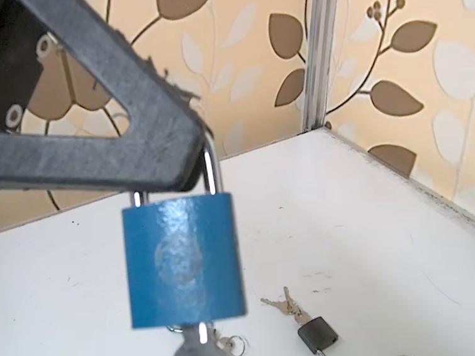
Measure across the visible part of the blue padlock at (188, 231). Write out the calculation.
Real span ≈ 2.3 cm
Opposite edges: (124, 240), (234, 225)
Span in the image = √((234 - 124)² + (240 - 225)²) = 111 px
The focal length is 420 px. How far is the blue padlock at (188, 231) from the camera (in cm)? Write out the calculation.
Distance from the camera = focal length × real span / span in the image = 420 × 2.3 / 111 = 8.7 cm
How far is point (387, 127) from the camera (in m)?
0.746
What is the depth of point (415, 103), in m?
0.681
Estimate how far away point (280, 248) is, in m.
0.574
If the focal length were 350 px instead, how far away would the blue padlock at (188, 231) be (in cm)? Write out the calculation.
Distance from the camera = focal length × real span / span in the image = 350 × 2.3 / 111 = 7.3 cm
